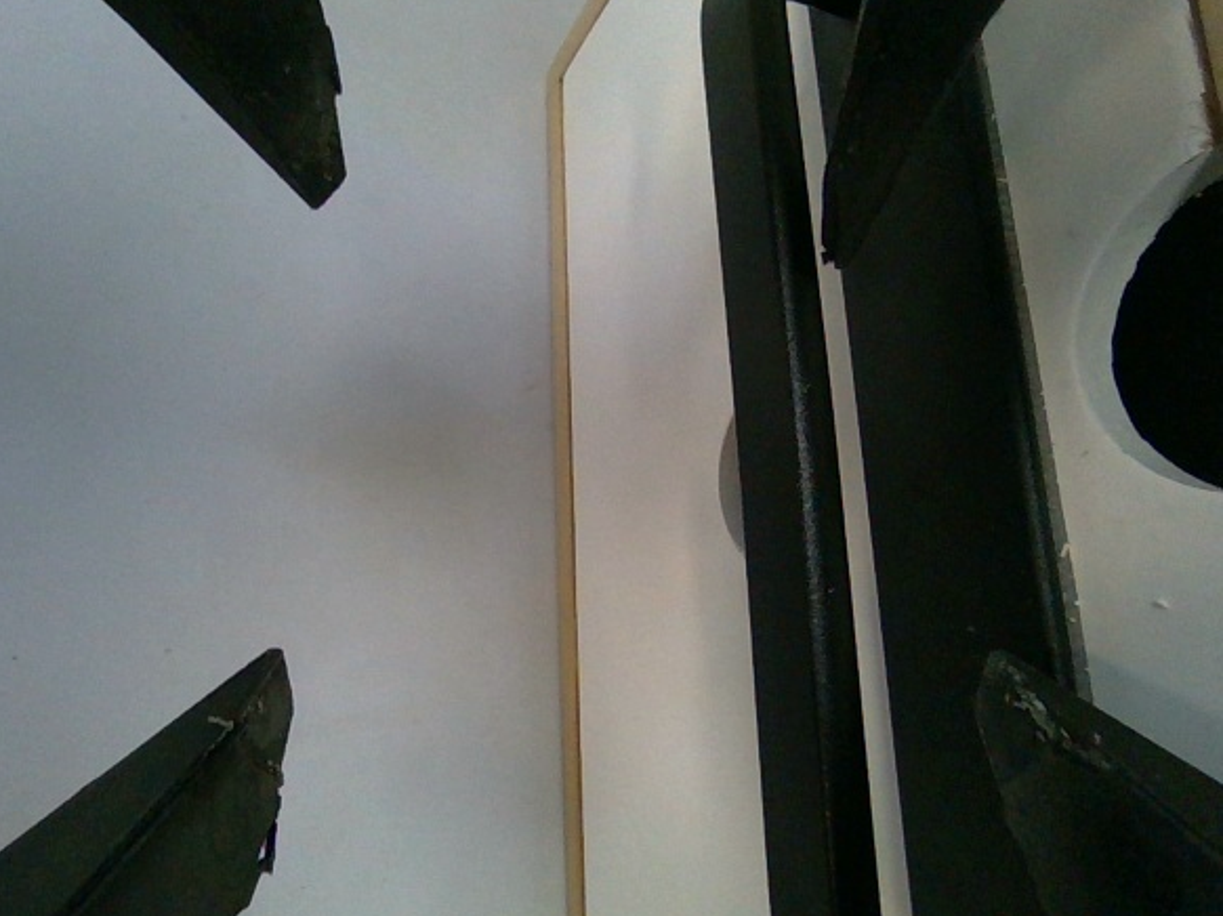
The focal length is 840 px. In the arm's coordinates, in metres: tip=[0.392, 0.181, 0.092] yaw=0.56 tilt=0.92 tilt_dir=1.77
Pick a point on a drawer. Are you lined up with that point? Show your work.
Drawer: pixel (1137, 559)
Going straight down, the gripper lands at: (346, 715)
Offset right in the image ≈ 0.052 m
Offset up in the image ≈ 0.013 m
Image right, in the arm's axes = (cos(yaw), sin(yaw)) = (cos(0.56), sin(0.56)) = (0.847, 0.531)
Image up, in the arm's axes = (-sin(yaw), cos(yaw)) = (-0.531, 0.847)
Move = offset right × image right + offset up × image up = 0.052 × (0.847, 0.531) + 0.013 × (-0.531, 0.847) = (0.037, 0.039) m
New position = tip + move = (0.392, 0.181) + (0.037, 0.039) = (0.429, 0.220) m
Distance to move = √(0.037² + 0.039²) = 0.054 m
Lined up (within 0.02 m)? 0.054 ≥ 0.02, so no
